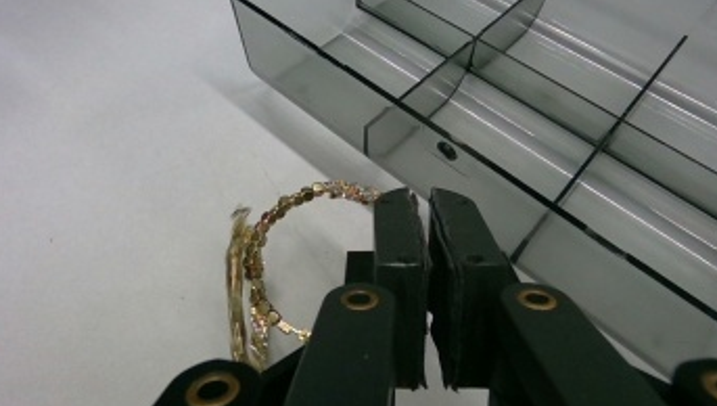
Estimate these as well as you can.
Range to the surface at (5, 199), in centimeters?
It's about 15.8 cm away.
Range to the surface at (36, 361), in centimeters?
It's about 13.0 cm away.
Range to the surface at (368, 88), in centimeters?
It's about 12.4 cm away.
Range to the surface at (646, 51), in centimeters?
It's about 18.1 cm away.
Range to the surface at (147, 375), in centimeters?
It's about 12.8 cm away.
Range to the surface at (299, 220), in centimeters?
It's about 15.4 cm away.
